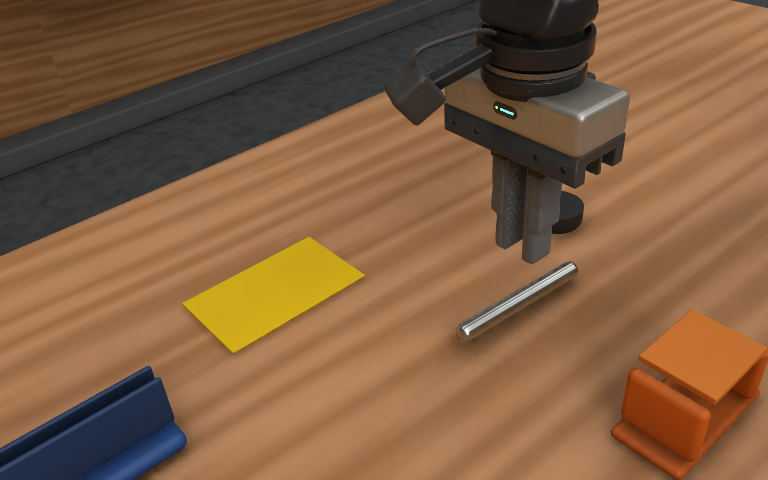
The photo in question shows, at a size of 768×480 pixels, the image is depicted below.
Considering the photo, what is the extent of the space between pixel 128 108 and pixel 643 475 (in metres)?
2.318

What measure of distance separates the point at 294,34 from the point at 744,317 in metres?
2.652

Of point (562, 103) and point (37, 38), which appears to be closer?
point (562, 103)

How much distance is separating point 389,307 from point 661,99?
1.530 feet

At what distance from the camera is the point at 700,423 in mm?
414

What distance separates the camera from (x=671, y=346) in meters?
0.445

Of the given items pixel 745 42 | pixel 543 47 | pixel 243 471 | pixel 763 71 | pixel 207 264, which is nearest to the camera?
pixel 543 47

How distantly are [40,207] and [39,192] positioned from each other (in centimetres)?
9.2

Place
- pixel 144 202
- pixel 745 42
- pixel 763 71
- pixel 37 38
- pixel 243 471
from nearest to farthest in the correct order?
pixel 243 471
pixel 144 202
pixel 763 71
pixel 745 42
pixel 37 38

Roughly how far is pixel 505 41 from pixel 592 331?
23.9 cm

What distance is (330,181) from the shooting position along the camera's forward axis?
2.432 feet

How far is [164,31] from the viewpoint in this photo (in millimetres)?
2589

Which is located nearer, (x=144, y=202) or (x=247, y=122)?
(x=144, y=202)

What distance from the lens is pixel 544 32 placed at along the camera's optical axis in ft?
1.301

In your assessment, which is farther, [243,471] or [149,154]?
[149,154]

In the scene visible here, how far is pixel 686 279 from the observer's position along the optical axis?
0.585m

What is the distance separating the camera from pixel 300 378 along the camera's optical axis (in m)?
0.523

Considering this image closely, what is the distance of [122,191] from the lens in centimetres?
215.9

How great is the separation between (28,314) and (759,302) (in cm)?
58.2

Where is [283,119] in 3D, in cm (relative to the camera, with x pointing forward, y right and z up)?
(248.0, -34.2, 41.0)

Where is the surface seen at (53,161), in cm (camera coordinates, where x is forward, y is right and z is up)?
(233.8, -106.1, 25.2)

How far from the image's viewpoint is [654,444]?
44.9 centimetres

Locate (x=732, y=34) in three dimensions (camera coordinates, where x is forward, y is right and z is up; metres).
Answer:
(0.987, 0.472, 0.279)
